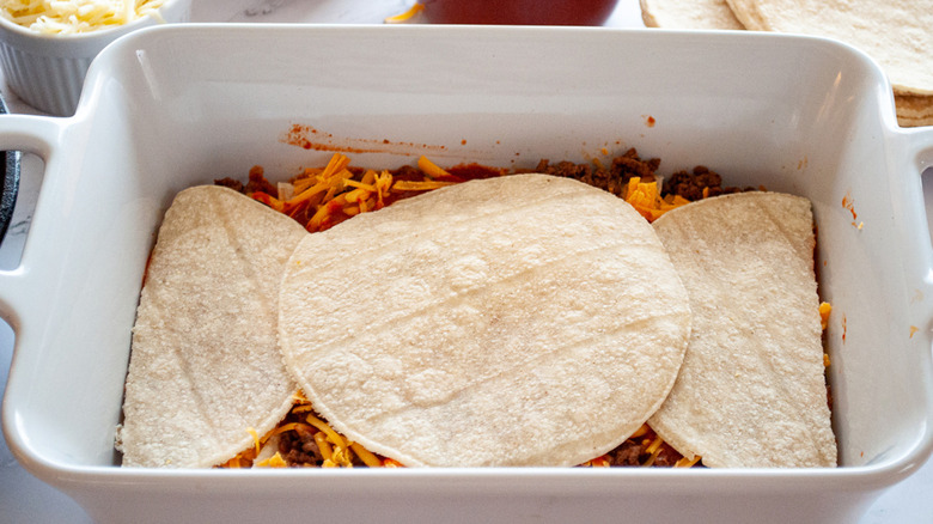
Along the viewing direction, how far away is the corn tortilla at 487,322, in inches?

17.1 in

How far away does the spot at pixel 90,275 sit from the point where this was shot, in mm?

412 mm

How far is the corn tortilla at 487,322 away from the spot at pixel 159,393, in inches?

4.7 in

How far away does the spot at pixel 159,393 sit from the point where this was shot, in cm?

42.4 cm

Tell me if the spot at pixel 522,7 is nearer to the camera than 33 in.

yes

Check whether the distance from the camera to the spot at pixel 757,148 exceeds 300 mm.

yes

